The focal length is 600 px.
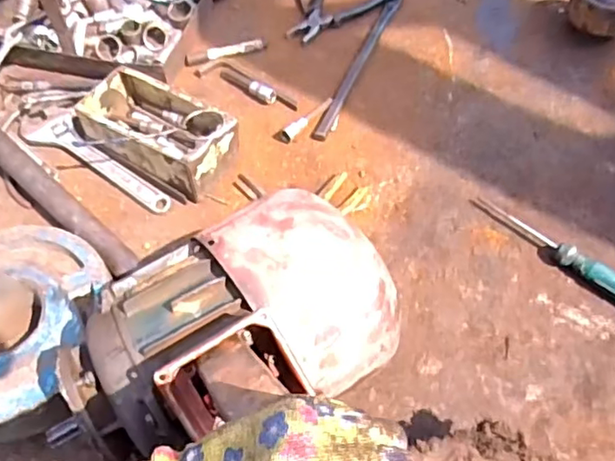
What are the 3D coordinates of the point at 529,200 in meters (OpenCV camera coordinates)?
(0.284, -0.038, 0.785)

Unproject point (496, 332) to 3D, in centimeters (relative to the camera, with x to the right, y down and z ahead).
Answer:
(21.1, 11.5, 67.4)

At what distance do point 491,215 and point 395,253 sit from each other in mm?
135

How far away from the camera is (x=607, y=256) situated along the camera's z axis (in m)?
0.724

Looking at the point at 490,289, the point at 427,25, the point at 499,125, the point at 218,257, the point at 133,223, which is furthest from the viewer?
the point at 427,25

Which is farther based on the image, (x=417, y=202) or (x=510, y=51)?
(x=510, y=51)

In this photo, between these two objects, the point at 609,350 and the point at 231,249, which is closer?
the point at 231,249

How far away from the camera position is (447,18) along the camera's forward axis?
0.979 m

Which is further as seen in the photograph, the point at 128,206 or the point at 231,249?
the point at 128,206

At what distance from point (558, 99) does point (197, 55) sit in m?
0.541

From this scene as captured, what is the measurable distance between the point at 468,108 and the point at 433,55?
119mm

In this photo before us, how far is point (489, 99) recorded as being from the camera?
0.884 m

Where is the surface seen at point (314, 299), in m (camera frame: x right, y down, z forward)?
(0.005, 0.058, 0.492)

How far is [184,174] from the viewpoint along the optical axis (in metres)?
0.748

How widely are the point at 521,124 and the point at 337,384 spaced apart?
1.699ft

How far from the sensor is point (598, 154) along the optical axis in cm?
80.6

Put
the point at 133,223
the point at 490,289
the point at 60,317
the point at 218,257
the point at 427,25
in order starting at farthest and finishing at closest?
the point at 427,25
the point at 133,223
the point at 490,289
the point at 60,317
the point at 218,257

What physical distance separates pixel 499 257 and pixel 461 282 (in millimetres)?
60

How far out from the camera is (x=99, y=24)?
948 mm

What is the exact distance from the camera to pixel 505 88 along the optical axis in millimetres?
894

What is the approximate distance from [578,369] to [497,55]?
504mm

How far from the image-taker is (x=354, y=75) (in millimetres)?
912

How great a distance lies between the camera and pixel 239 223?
534mm
